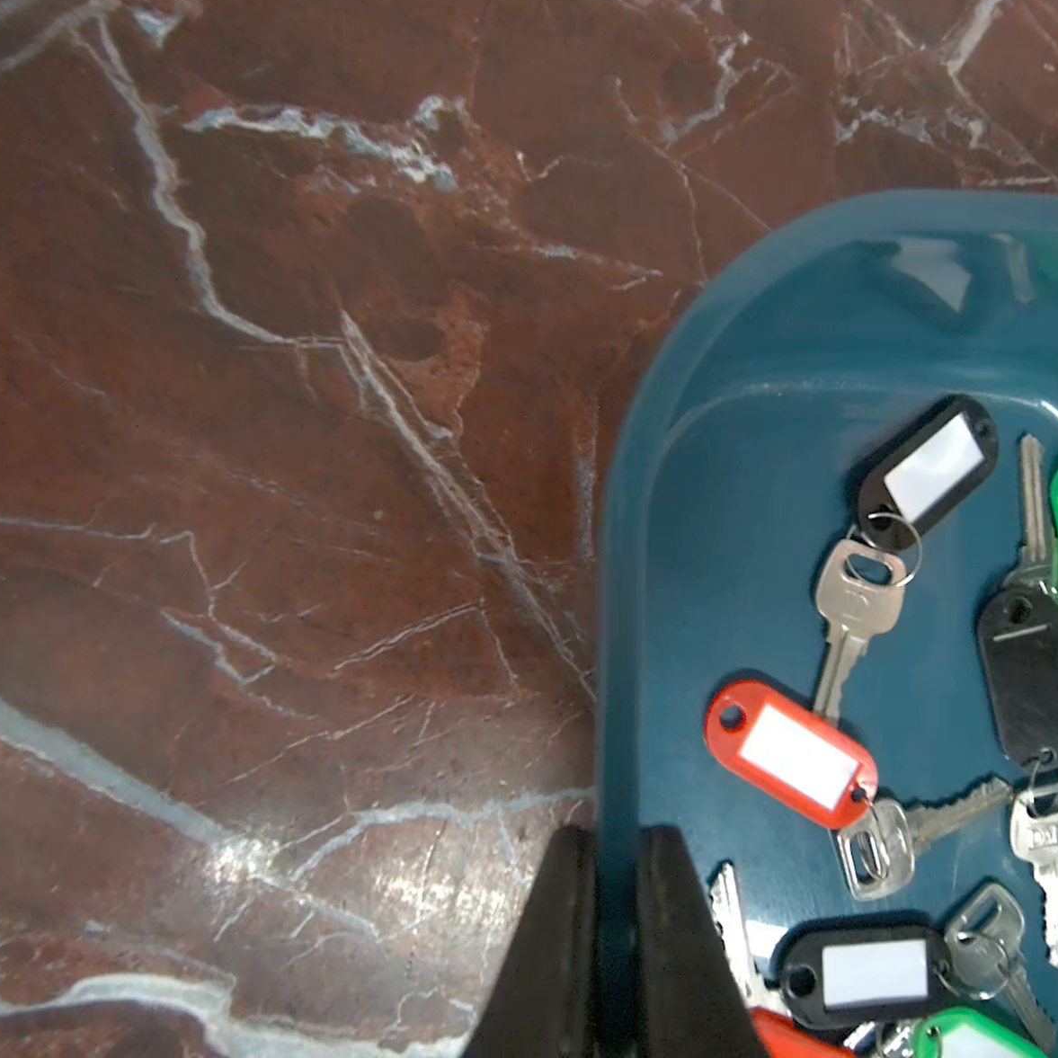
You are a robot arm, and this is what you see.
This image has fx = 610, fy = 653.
The red-tagged key located at (x=773, y=741) has a depth from the camera of 6 inches.
Along the camera's viewing axis, the black-tagged key located at (x=1025, y=640) is 6 inches out.
